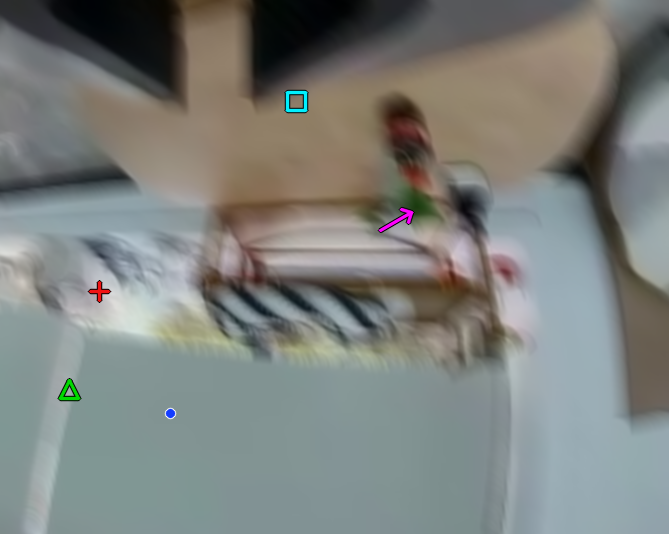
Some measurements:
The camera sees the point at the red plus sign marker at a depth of 1091 millimeters.
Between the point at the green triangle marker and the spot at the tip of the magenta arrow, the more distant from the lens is the point at the green triangle marker.
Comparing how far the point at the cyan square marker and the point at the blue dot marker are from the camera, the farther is the point at the blue dot marker.
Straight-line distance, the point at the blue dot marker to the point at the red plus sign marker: 588 millimeters.
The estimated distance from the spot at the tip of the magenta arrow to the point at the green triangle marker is 1456 millimeters.
